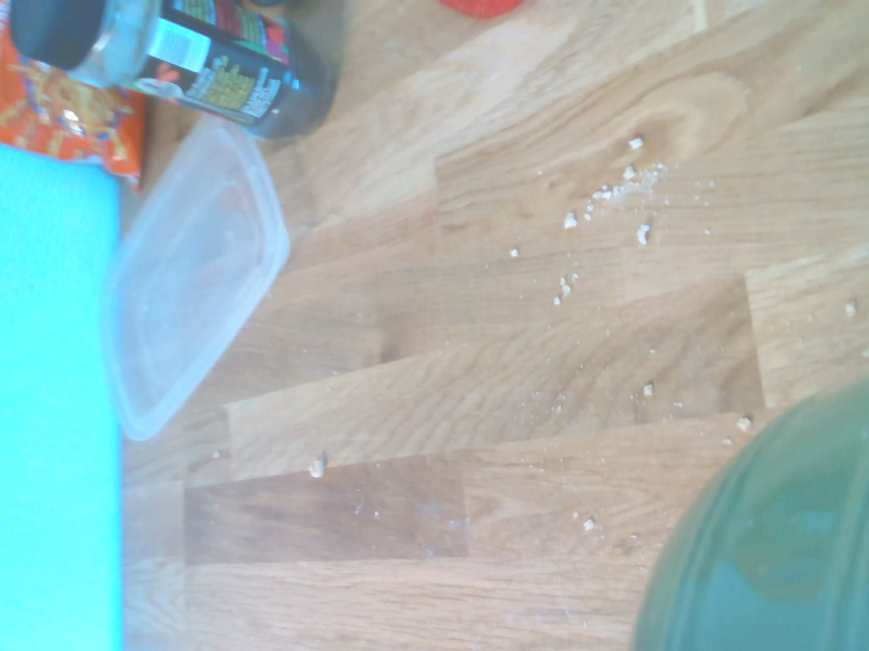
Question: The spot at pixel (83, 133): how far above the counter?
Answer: 1.8 inches

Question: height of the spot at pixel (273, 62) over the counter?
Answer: 1.8 inches

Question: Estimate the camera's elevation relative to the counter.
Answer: 11.8 inches

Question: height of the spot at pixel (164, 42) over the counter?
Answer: 4.2 inches

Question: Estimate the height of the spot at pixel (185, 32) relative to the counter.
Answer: 3.9 inches

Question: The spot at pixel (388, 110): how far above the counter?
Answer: 0.0 inches

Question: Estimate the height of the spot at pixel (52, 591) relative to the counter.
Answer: 1.9 inches

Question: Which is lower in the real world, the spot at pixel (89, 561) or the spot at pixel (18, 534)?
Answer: The spot at pixel (89, 561)

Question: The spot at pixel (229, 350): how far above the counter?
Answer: 0.0 inches

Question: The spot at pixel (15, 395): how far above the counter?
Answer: 2.9 inches

